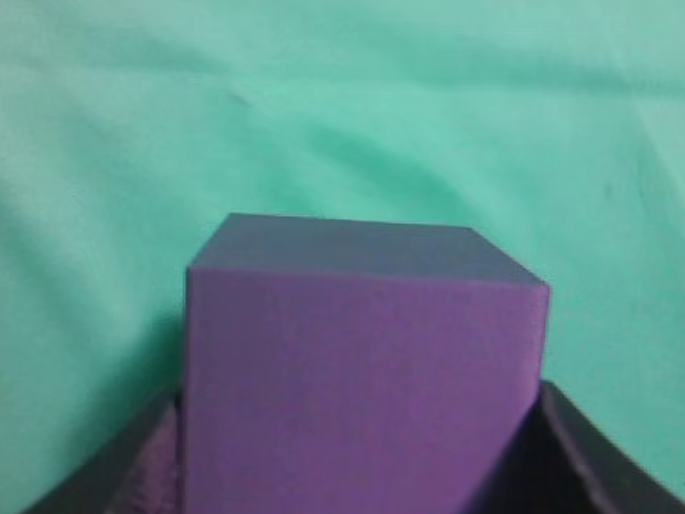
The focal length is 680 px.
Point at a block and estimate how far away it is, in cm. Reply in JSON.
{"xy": [363, 361], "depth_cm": 10.5}
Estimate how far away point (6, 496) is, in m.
0.211
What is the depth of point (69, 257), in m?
0.201
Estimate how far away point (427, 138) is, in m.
0.202
